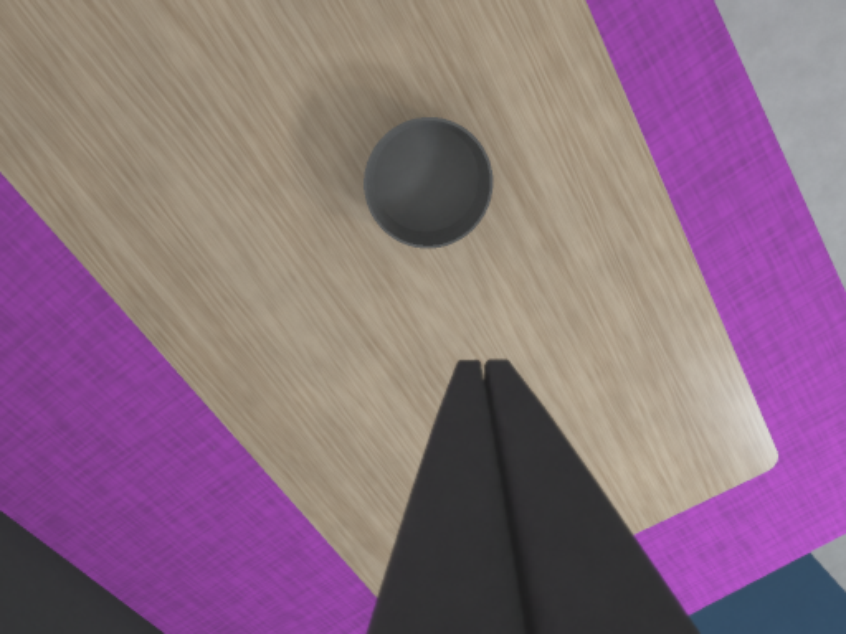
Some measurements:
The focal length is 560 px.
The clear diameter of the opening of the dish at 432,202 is 75 mm.
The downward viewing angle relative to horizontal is 68 deg.
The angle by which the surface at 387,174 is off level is 0 deg.
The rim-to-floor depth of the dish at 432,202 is 22 mm.
